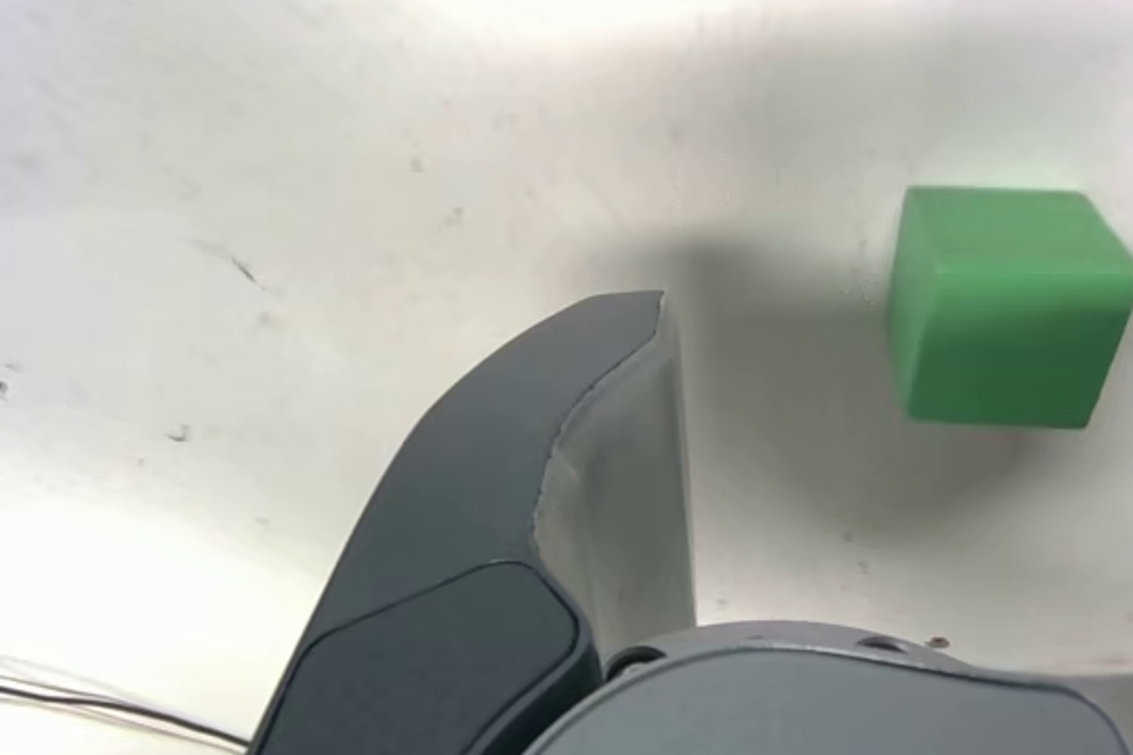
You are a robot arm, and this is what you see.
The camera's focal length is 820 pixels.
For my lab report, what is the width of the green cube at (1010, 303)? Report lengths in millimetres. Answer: 51
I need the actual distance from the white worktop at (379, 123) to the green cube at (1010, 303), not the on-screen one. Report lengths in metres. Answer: 0.148
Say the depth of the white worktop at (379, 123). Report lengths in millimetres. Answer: 195
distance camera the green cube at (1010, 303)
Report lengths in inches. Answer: 6.4
